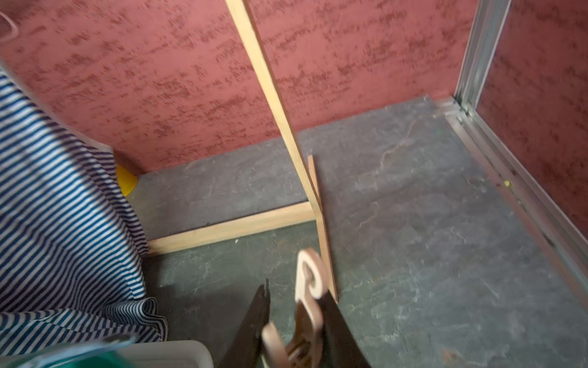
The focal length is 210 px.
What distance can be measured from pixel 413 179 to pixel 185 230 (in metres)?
0.493

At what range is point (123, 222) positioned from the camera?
14.89 inches

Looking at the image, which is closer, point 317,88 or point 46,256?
point 46,256

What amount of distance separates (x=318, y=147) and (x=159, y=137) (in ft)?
1.560

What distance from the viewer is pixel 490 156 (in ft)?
1.201

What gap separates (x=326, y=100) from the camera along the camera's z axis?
0.502 metres

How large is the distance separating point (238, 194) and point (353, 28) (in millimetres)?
401

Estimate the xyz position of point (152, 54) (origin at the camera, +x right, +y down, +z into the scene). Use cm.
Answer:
(-29.6, -25.2, 44.2)

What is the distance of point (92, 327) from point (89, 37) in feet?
1.675

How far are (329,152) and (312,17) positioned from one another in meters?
0.247

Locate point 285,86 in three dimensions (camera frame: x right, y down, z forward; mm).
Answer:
(-12, -203, 481)

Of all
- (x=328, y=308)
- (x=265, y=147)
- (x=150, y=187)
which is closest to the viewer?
(x=328, y=308)

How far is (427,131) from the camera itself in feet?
1.378

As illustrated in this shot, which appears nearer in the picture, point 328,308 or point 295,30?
point 328,308

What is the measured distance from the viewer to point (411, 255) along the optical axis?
29.8 cm

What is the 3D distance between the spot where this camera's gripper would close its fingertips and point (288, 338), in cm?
24.6

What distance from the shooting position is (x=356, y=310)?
28.0 cm

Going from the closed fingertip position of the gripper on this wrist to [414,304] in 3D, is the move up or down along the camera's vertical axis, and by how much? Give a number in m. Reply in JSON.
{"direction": "down", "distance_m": 0.098}

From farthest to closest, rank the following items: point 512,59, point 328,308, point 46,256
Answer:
1. point 512,59
2. point 46,256
3. point 328,308

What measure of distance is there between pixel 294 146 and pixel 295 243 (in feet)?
0.609

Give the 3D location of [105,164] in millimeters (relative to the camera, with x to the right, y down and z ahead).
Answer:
(-339, -27, 376)

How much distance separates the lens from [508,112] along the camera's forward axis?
0.378 meters

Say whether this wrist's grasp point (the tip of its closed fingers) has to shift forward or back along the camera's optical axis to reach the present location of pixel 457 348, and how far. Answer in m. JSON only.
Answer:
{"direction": "forward", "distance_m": 0.134}

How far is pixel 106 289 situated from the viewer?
14.53 inches

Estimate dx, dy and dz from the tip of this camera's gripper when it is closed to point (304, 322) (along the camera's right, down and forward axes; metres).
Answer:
(0.004, -0.003, -0.022)

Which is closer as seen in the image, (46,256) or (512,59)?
(46,256)

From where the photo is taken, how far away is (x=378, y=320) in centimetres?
26.6
